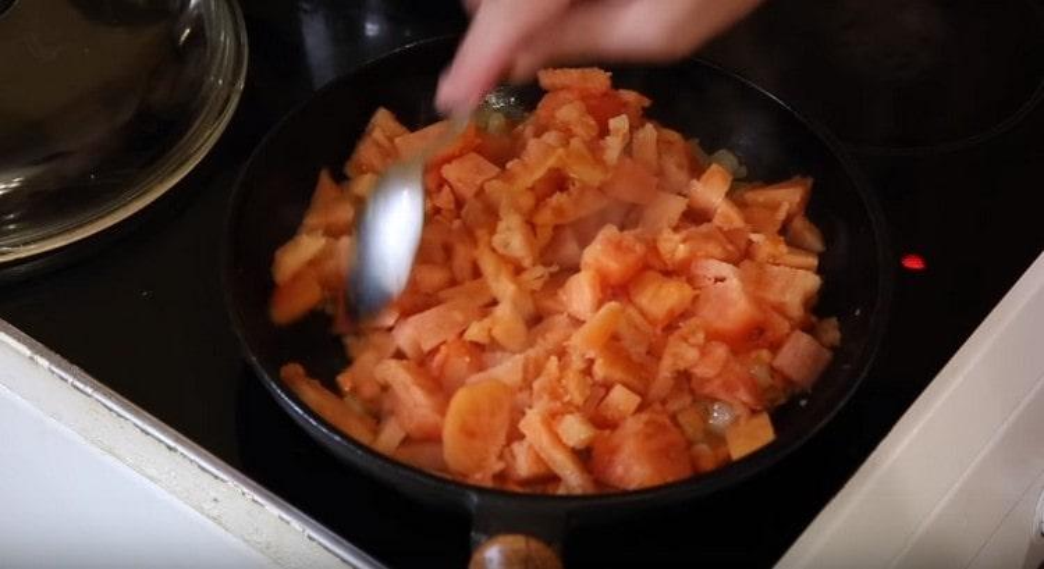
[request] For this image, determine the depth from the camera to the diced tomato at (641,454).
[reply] Around 0.646 m.
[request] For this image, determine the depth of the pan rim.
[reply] Around 0.599 m.
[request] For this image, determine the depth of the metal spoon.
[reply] Around 0.726 m.
